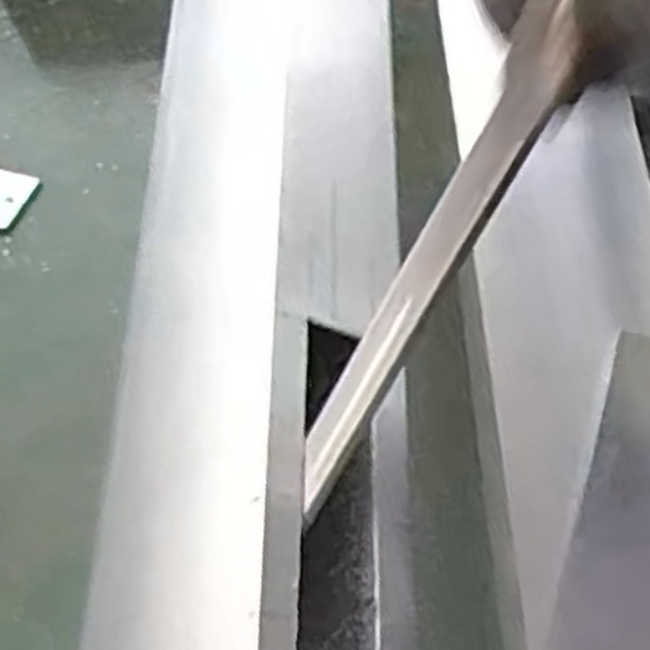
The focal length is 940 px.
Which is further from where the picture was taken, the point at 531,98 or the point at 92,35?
the point at 92,35

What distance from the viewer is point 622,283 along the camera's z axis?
0.410 metres

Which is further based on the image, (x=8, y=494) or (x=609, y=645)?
(x=8, y=494)

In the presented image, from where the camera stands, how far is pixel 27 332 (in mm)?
699

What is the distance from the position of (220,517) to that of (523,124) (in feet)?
0.464

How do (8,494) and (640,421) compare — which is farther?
(8,494)

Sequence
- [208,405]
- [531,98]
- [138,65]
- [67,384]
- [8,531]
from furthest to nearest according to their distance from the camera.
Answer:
[138,65], [67,384], [8,531], [208,405], [531,98]

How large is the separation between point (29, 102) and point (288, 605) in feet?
2.283

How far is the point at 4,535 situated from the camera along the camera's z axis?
23.88 inches

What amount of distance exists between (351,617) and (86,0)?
0.770m

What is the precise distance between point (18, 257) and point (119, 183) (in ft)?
0.351

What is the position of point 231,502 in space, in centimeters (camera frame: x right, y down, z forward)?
(-2.7, 5.2, 27.3)

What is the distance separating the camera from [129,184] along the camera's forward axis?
782 millimetres

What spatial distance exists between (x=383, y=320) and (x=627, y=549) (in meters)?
0.158

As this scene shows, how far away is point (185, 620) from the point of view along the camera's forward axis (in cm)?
28.3

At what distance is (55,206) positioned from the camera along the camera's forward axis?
0.766 m

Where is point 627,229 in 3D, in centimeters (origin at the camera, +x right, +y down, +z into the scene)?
(13.0, -4.1, 40.7)

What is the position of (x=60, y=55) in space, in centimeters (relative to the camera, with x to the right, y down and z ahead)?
(-24.3, -24.6, 86.4)

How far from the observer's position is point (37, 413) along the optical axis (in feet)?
2.178

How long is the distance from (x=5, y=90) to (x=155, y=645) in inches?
26.30

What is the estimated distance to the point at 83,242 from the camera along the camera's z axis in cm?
74.5

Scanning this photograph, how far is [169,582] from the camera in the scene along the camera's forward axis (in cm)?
30.6

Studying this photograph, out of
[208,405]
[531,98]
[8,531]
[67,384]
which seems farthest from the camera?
[67,384]
